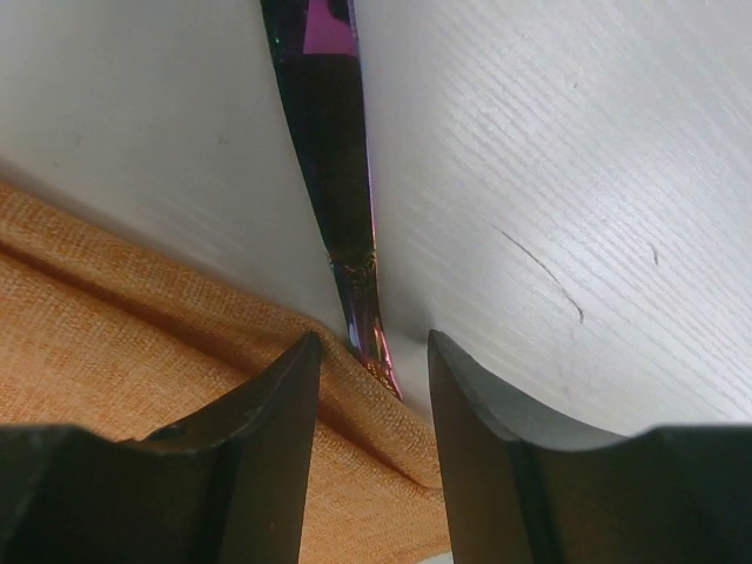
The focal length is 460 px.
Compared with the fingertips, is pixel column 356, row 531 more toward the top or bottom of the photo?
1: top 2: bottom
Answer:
2
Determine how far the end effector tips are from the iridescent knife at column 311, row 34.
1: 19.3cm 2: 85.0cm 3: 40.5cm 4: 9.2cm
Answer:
4
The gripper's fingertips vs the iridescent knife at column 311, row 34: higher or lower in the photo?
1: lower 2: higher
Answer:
1
